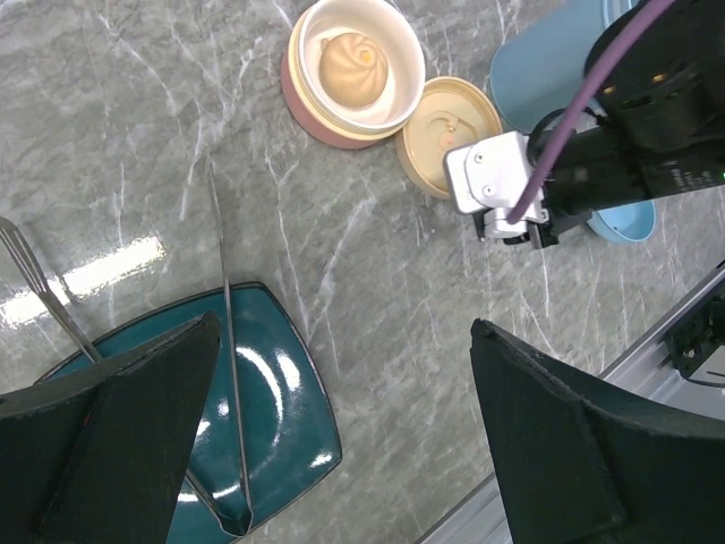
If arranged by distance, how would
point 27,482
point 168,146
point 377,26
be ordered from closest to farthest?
point 27,482
point 168,146
point 377,26

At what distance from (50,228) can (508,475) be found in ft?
1.104

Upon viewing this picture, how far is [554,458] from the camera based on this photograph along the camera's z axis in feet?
0.280

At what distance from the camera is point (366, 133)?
0.360m

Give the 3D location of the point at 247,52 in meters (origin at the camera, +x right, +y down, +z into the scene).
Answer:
(-0.095, -0.186, 0.368)

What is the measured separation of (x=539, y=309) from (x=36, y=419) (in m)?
0.491

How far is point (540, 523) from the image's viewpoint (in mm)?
91

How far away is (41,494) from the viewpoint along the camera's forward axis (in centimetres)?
6.9

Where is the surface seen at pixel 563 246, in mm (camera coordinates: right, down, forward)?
(232, -32, 506)

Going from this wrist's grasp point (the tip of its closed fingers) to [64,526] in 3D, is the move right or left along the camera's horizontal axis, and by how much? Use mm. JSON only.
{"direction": "left", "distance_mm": 46}

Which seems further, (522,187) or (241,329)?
(241,329)

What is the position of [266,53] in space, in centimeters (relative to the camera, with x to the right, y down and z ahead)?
(-8.0, -18.7, 37.4)

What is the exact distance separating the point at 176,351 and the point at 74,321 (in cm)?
25.6

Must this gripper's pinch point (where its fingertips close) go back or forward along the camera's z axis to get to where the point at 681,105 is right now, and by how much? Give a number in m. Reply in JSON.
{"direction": "forward", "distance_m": 0.062}

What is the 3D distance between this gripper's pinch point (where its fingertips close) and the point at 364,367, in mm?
265

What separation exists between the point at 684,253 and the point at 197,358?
678mm

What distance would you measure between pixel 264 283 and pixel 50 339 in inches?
6.16

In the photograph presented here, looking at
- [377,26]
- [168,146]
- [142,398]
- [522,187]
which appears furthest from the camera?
[377,26]

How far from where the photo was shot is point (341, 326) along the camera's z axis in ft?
1.305

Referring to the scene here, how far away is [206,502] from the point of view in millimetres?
327

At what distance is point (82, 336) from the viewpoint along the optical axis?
317mm

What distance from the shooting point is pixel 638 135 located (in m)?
0.236

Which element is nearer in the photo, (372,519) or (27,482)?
(27,482)

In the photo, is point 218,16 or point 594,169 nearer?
point 594,169

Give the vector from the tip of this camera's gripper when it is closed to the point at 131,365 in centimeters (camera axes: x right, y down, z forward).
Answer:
(-4.5, 0.3, -5.1)

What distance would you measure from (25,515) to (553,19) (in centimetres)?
47.2

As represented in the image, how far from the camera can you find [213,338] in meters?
0.145
